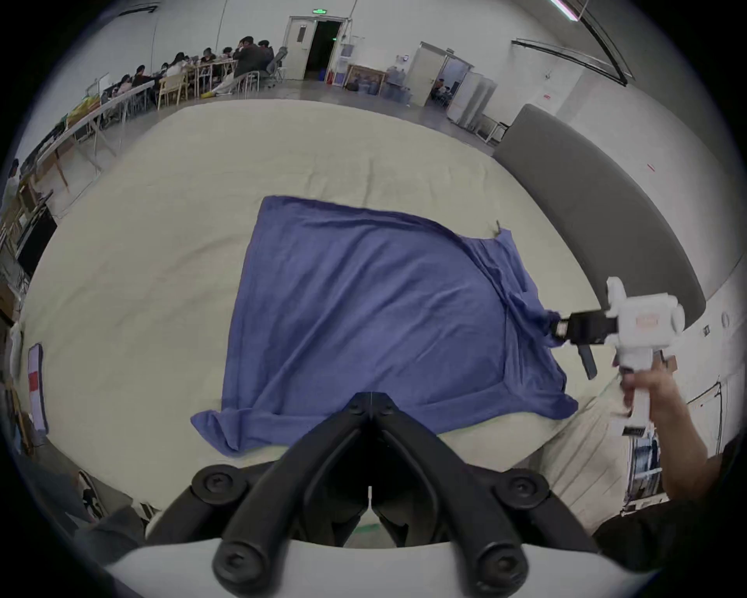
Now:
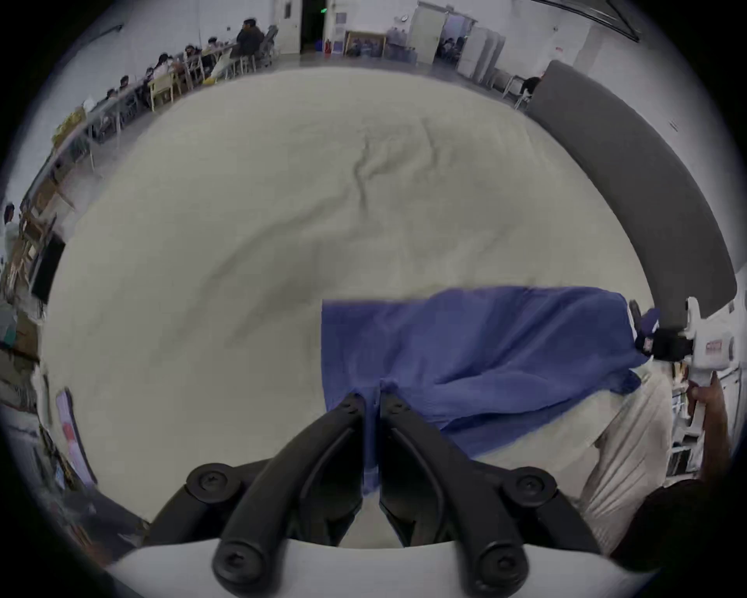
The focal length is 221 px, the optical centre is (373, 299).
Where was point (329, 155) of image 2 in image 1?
[275, 186]
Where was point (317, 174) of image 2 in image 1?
[260, 200]
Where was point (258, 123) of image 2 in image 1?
[231, 150]
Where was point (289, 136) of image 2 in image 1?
[251, 165]
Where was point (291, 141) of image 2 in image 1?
[251, 170]
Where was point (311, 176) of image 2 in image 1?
[255, 201]
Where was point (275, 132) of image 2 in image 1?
[241, 161]
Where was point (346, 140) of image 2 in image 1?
[294, 174]
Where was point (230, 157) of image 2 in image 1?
[201, 178]
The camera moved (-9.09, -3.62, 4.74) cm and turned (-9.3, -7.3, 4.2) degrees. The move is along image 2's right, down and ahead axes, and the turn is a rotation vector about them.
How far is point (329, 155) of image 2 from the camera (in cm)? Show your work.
Same point in image 1: (275, 186)
Lens distortion: too large to triangulate
Depth by eye ≈ 29.4 cm
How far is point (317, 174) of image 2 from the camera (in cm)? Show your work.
Same point in image 1: (260, 200)
Lens distortion: too large to triangulate
Depth by eye ≈ 27.4 cm
